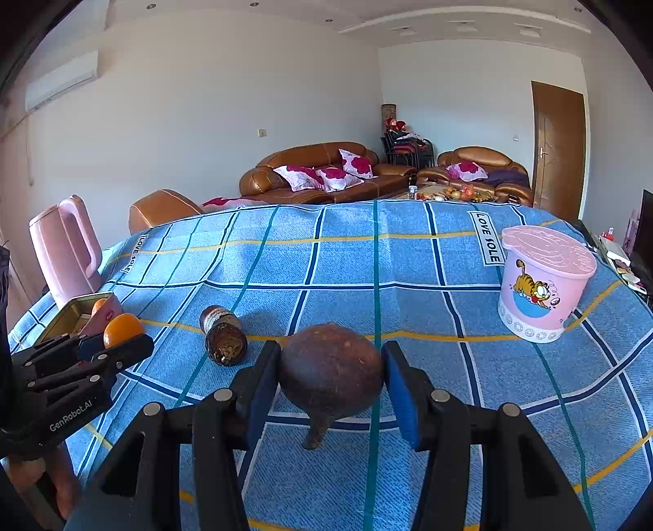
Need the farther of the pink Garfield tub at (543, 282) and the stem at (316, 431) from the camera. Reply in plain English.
Depth comparison of the pink Garfield tub at (543, 282) and the stem at (316, 431): the farther is the pink Garfield tub.

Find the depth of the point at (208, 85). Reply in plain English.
The estimated depth of the point at (208, 85) from the camera is 170 cm.

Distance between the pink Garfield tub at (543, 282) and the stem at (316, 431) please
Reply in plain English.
In the real scene, the pink Garfield tub at (543, 282) and the stem at (316, 431) are separated by 19 cm, point to point.

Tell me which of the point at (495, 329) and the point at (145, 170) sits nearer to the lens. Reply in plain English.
Of the point at (145, 170) and the point at (495, 329), the one nearer the lens is the point at (495, 329).

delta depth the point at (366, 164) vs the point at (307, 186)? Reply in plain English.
Along the optical axis, the point at (366, 164) is offset behind the point at (307, 186) by 73 cm.

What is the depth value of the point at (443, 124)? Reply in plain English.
The camera sees the point at (443, 124) at a depth of 307 cm.

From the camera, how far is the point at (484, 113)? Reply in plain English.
The distance from the camera to the point at (484, 113) is 256 cm.

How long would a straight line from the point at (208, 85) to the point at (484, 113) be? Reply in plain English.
Going straight from the point at (208, 85) to the point at (484, 113) covers 365 cm.

